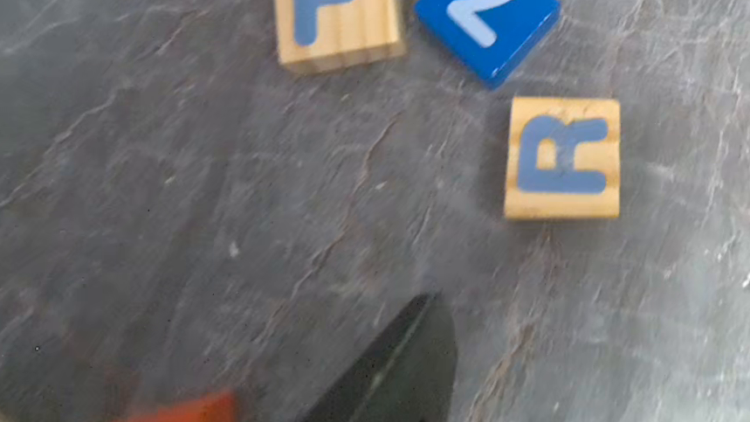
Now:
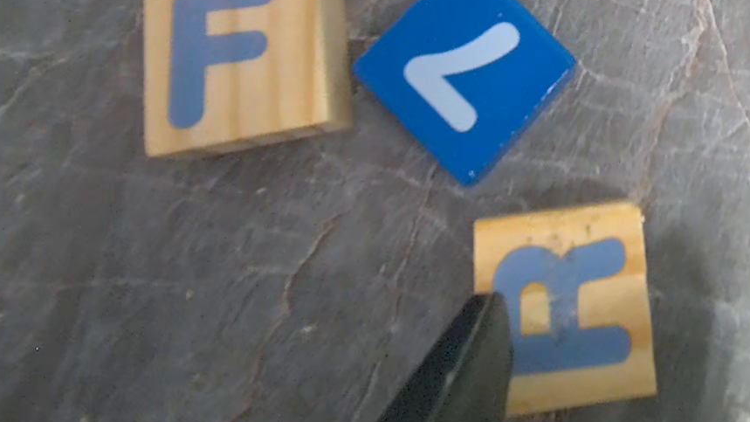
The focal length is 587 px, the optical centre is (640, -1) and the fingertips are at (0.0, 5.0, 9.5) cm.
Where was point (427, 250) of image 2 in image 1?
[460, 134]
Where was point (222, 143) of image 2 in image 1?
[328, 57]
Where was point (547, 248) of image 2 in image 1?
[558, 118]
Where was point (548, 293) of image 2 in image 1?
[555, 146]
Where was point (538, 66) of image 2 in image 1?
[536, 4]
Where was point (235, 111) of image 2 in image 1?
[337, 35]
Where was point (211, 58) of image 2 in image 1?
[320, 1]
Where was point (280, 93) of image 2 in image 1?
[366, 24]
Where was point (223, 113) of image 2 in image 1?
[329, 36]
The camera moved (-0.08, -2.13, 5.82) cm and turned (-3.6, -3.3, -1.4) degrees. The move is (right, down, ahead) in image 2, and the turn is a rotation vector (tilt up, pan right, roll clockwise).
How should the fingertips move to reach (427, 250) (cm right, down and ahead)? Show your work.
Same point in image 1: (460, 134)
Lens distortion: small
With the camera's turn undone = (460, 134) rotated by (3.6, 3.3, 1.4) degrees = (496, 90)
Disparity in y = 90 − 250 = -160 px
Pixels from centre = 90 − (-1) = 91 px
Depth = (focal length × move down − pixels from centre × move ahead) / disparity = (587 × (-2.13) − 91 × 5.82) / (-160) = (-1250.31 − 529.62) / (-160) = -1779.93 / (-160) = 11.1 cm
Right of the camera ≈ -4.0 cm
Down from the camera ≈ 4.4 cm
Offset = (right, down, depth) − fingertips = (-4.0, 4.4, 11.1) − (0.0, 5.0, 9.5) = (-4.0, -0.6, 1.6) cm
Between the fingers? no
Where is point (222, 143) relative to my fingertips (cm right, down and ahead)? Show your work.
Same point in image 1: (328, 57)
Lens distortion: small
With the camera's turn undone = (328, 57) rotated by (3.6, 3.3, 1.4) degrees = (370, 12)
Disparity in x = 370 − 222 = 148 px
Pixels from centre = 370 − 640 = -270 px
Depth = (focal length × move right − pixels from centre × move ahead) / disparity = (587 × (-0.08) − (-270) × 5.82) / 148 = (-46.96 − (-1571.4)) / 148 = 1524.44 / 148 = 10.3 cm
Right of the camera = (x − centre x) × depth / focal length = (222 − 640) × 10.3 / 587 = -7.3 cm
Down from the camera = (y − centre y) × depth / focal length = (143 − (-1)) × 10.3 / 587 = 2.5 cm
Offset = (right, down, depth) − fingertips = (-7.3, 2.5, 10.3) − (0.0, 5.0, 9.5) = (-7.3, -2.5, 0.8) cm
Between the fingers? no
